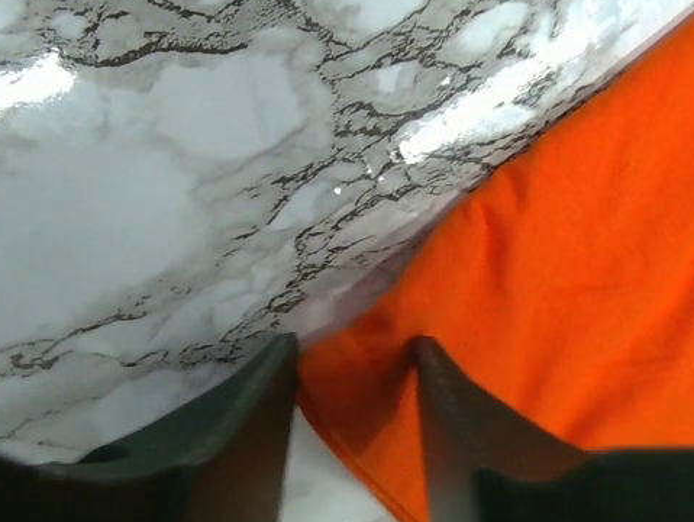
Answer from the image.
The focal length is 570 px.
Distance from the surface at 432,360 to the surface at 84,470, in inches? My estimate is 2.9 inches.
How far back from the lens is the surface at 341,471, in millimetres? Its depth is about 174 millimetres.
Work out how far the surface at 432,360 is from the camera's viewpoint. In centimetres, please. Roughly 12.3 centimetres.
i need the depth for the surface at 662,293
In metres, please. The depth is 0.182 metres.
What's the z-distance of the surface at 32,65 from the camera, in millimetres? I'd estimate 116 millimetres.
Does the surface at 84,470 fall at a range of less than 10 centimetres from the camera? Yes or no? yes
